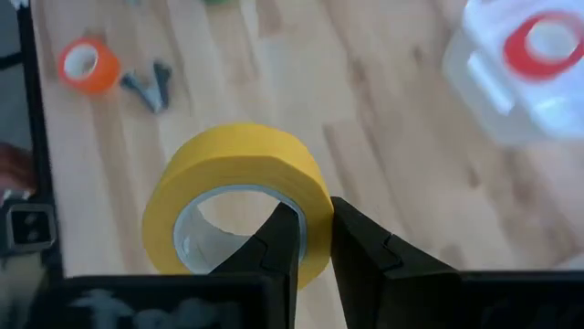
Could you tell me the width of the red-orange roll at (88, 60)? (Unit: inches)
2.6
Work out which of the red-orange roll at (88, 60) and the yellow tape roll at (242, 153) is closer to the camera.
yellow tape roll
